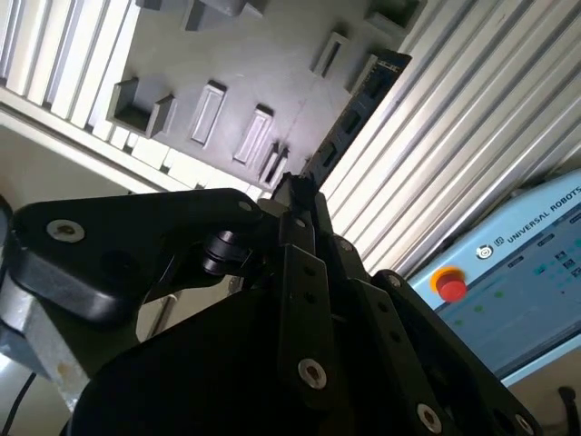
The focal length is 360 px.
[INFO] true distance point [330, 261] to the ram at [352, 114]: 2.6 inches.
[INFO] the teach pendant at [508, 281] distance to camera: 15.5 inches.
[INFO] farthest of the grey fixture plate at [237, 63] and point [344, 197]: Point [344, 197].
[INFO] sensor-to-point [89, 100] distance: 13.1 inches.
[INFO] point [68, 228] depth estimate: 2.8 inches.
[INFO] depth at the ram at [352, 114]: 5.9 inches.
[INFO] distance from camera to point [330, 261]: 4.6 inches.
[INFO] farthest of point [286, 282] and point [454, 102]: Point [454, 102].
